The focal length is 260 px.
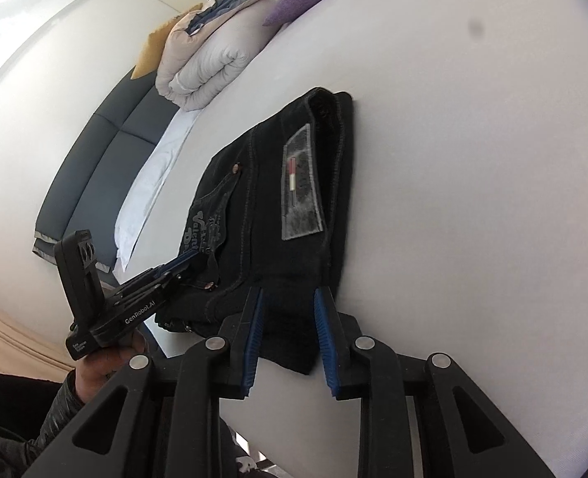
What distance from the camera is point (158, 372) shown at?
67 mm

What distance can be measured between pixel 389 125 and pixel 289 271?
13.5 centimetres

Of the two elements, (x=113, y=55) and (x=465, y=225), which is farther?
(x=113, y=55)

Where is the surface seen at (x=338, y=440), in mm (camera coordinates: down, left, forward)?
(114, -25, 112)

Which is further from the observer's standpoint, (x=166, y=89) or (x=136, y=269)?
(x=166, y=89)

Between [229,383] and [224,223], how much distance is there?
0.223m

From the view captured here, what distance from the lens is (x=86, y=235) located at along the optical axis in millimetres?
206

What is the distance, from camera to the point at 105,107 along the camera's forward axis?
4.306 ft

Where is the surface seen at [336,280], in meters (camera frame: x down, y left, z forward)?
(0.026, -0.026, 0.159)

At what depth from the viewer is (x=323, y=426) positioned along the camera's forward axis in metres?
0.123

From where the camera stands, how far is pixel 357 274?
15.1 cm

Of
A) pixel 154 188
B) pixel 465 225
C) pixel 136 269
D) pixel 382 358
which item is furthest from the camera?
pixel 154 188

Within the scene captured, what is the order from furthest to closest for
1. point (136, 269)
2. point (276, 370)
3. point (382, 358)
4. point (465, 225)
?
1. point (136, 269)
2. point (276, 370)
3. point (465, 225)
4. point (382, 358)

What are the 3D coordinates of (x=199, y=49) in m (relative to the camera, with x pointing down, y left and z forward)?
(-0.857, 0.428, 0.885)

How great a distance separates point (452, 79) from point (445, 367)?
0.637 ft

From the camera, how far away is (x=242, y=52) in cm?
85.7

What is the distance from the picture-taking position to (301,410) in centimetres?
13.9

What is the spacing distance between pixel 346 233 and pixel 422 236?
54 mm

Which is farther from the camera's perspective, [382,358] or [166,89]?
[166,89]

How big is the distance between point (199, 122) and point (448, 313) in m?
1.213

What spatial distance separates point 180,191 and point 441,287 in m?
0.738

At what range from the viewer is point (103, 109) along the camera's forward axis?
1301 mm

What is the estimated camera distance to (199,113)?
1260 mm
